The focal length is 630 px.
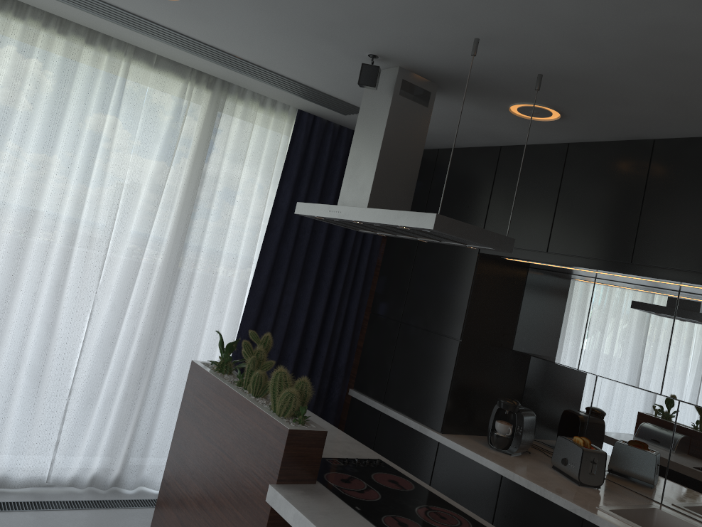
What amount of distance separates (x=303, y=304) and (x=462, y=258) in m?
1.14

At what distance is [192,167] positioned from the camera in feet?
12.7

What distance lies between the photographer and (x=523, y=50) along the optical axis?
235cm

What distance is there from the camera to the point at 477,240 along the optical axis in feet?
7.97

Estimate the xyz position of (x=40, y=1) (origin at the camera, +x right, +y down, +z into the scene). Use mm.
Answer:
(-1568, -1319, 3059)

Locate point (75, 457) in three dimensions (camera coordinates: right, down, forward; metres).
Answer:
(-1.57, 1.10, 3.68)

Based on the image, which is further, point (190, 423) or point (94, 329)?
point (94, 329)

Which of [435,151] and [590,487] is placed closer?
[590,487]

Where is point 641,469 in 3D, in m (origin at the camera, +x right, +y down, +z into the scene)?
(1.58, 1.11, 3.53)

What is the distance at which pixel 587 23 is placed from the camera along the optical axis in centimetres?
202

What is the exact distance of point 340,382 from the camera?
459 centimetres

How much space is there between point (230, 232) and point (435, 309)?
4.66 ft

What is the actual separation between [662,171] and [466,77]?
1073 mm

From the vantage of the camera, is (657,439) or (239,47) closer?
(239,47)

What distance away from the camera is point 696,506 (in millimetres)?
3282

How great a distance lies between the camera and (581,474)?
3.39m

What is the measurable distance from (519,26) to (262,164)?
2.32 m

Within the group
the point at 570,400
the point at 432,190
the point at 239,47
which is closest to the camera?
the point at 239,47

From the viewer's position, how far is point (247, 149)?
4.00 m

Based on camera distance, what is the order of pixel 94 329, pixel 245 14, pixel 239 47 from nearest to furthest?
pixel 245 14 < pixel 239 47 < pixel 94 329

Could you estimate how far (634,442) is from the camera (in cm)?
359

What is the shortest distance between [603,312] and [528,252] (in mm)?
571

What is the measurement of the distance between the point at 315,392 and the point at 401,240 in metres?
1.22
